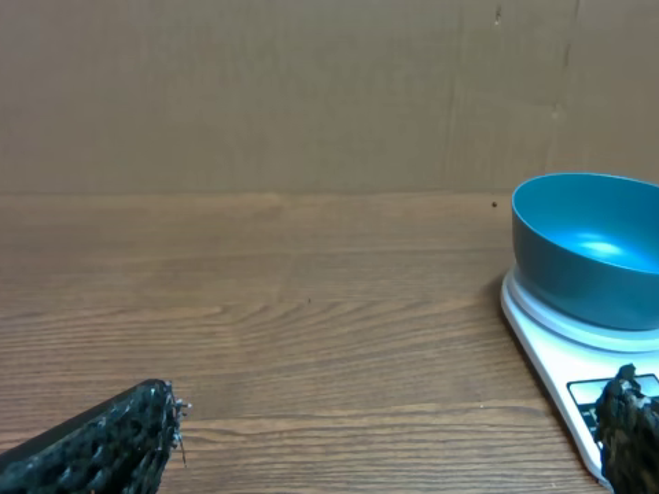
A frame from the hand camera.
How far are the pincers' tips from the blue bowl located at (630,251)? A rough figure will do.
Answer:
38 cm
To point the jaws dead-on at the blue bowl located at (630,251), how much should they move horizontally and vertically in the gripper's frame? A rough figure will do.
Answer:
22 cm right, 11 cm down
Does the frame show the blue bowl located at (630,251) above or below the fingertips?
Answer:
above
